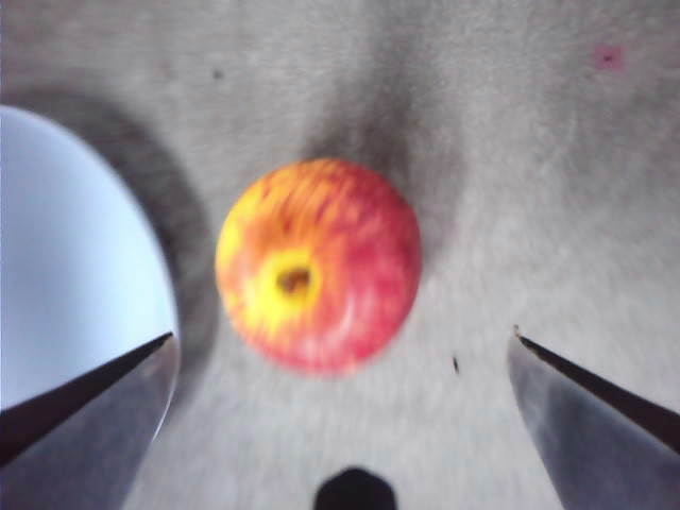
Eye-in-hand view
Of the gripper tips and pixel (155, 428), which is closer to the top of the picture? The gripper tips are nearer the top of the picture than pixel (155, 428).
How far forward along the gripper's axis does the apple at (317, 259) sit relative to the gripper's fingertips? I'd say 25 mm.
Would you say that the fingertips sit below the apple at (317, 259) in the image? Yes.
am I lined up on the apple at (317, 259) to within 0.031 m Yes
